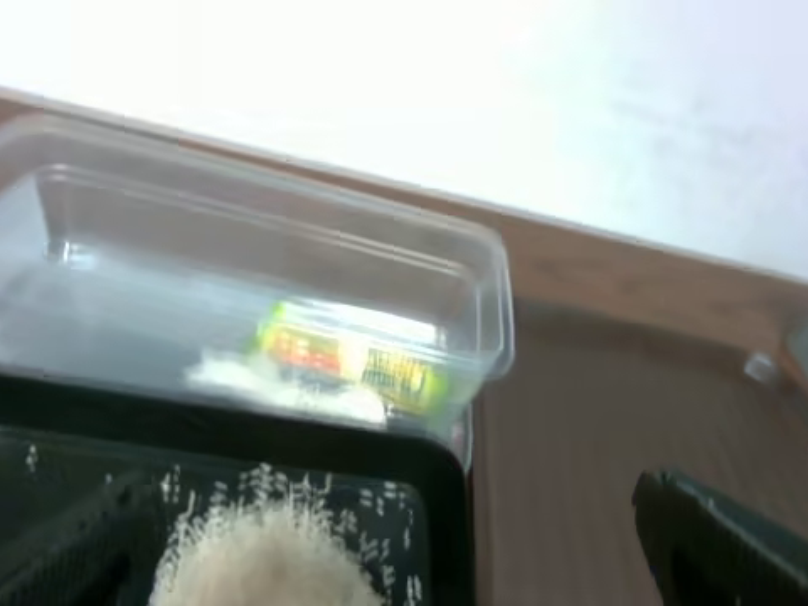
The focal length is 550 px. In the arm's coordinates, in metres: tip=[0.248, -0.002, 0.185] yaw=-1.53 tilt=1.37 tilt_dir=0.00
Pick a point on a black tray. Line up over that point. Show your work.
Black tray: pixel (2, 445)
Where the gripper would land: below the image
Offset right in the image ≈ -0.167 m
Offset up in the image ≈ 0.123 m
Image right, in the arm's axes = (cos(yaw), sin(yaw)) = (cos(-1.53), sin(-1.53)) = (0.041, -0.999)
Image up, in the arm's axes = (-sin(yaw), cos(yaw)) = (0.999, 0.041)
Move = offset right × image right + offset up × image up = -0.167 × (0.041, -0.999) + 0.123 × (0.999, 0.041) = (0.116, 0.172) m
Target = tip + move = (0.248, -0.002) + (0.116, 0.172) = (0.364, 0.170) m
Distance to move = √(0.116² + 0.172²) = 0.207 m
Already lined up (within 0.02 m)? 0.207 ≥ 0.02, so no
